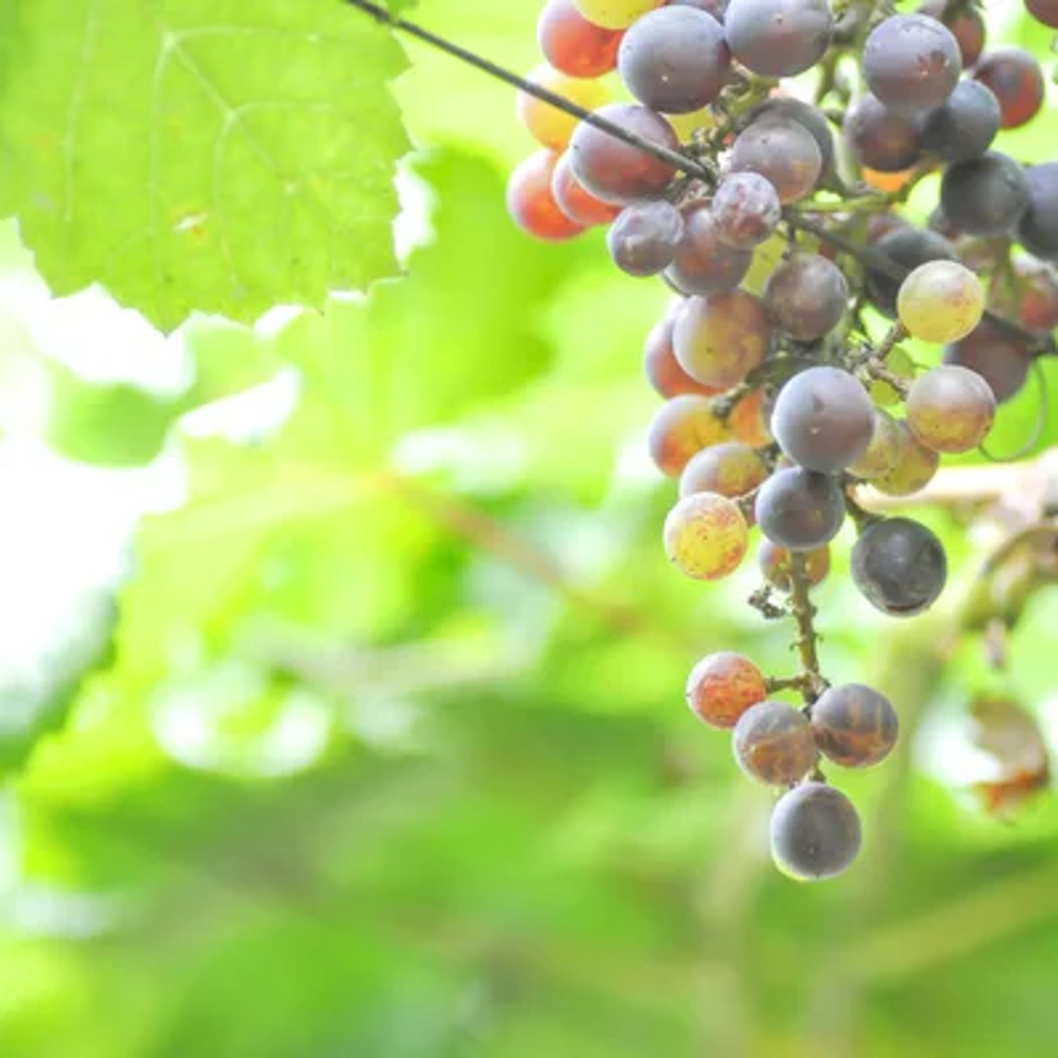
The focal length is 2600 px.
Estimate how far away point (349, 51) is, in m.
0.479
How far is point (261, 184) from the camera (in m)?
0.488
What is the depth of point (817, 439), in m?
0.405
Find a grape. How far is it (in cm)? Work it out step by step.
Position in the image: (620, 158)
Edge pixels: (570, 160), (679, 147)
Apparent size = √((679 - 570)² + (160 - 147)²) = 110 px
Real size ≈ 1.8 cm
Distance = focal length · real size / apparent size = 2600 · 1.8 / 110 = 42.5 cm
